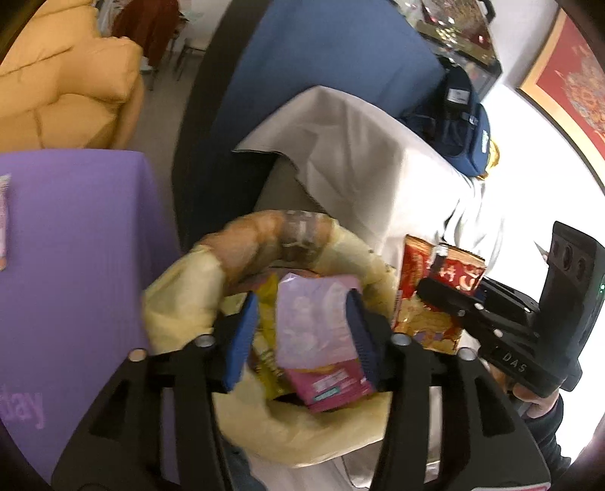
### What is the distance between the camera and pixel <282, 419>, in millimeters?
approximately 116 mm

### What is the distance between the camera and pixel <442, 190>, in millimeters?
approximately 476 mm

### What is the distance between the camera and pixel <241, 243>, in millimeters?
approximately 200 mm

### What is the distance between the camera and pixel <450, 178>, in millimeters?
approximately 460 mm

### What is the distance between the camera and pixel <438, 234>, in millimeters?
approximately 682 mm

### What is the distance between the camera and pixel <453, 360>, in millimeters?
approximately 62 mm

